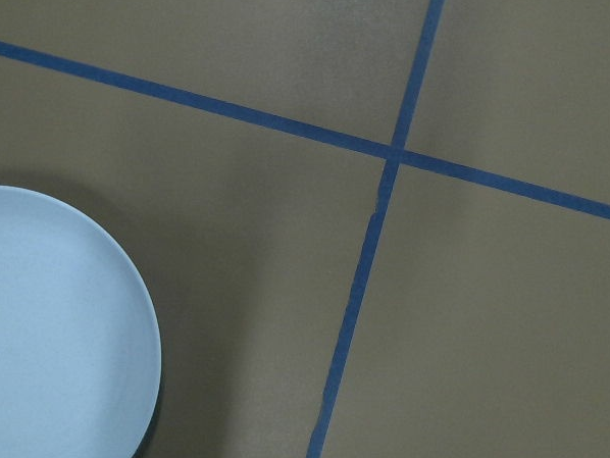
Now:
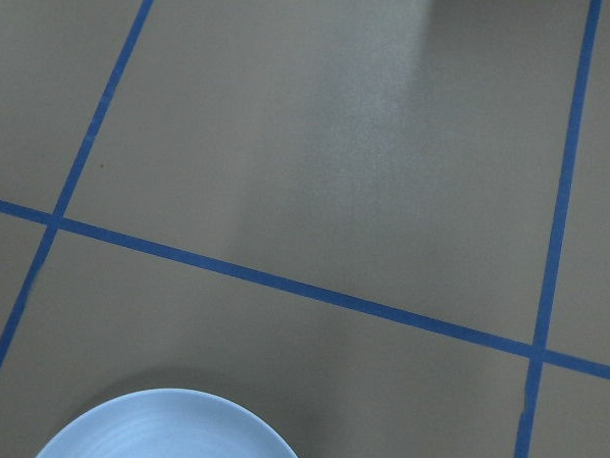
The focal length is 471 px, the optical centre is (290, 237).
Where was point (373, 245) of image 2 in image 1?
[226, 37]
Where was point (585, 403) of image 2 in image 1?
[438, 204]
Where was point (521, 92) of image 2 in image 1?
out of view
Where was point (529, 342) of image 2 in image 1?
[389, 143]
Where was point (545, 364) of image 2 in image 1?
[401, 165]
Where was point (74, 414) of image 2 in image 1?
out of view
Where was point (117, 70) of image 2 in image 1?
out of view
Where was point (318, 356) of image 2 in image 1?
[164, 159]
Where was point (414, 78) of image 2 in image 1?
out of view
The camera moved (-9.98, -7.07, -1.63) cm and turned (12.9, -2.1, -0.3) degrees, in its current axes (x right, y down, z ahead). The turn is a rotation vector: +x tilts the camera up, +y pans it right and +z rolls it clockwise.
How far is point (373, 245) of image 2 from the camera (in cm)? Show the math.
Match in image 1: (226, 37)
Lens distortion: small
With the camera's turn undone = (226, 37) rotated by (-12.9, 2.1, 0.3) degrees = (248, 153)
Shift in x = 248 − 373 = -125 px
Pixels from centre = 248 − 290 = -42 px
Depth = (focal length × move right − pixels from centre × move ahead) / shift = (471 × (-9.98) − (-42) × (-1.63)) / (-125) = (-4700.58 − 68.46) / (-125) = -4769.04 / (-125) = 38.2 cm
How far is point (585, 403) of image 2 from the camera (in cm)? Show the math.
Match in image 1: (438, 204)
Lens distortion: small
With the camera's turn undone = (438, 204) rotated by (-12.9, 2.1, 0.3) degrees = (459, 312)
Shift in x = 459 − 585 = -126 px
Pixels from centre = 459 − 290 = 169 px
Depth = (focal length × move right − pixels from centre × move ahead) / shift = (471 × (-9.98) − 169 × (-1.63)) / (-126) = (-4700.58 − (-275.47)) / (-126) = -4425.11 / (-126) = 35.1 cm
